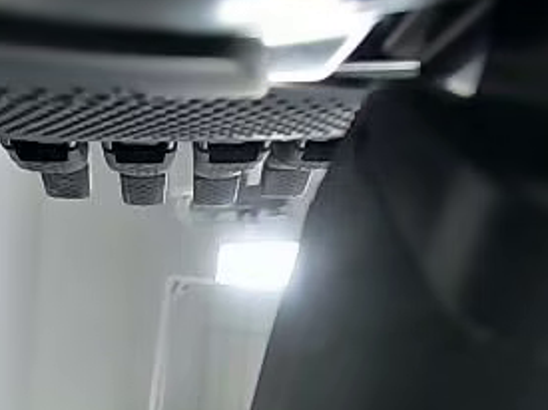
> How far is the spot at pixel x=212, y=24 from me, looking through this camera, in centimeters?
~5.4 centimeters
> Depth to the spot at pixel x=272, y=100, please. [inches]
~2.7 inches
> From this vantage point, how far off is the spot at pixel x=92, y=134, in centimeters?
~8.5 centimeters
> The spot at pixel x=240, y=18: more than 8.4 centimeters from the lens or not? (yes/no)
No
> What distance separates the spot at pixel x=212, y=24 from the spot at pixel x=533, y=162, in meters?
~0.028 meters
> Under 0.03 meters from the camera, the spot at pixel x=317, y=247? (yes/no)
No
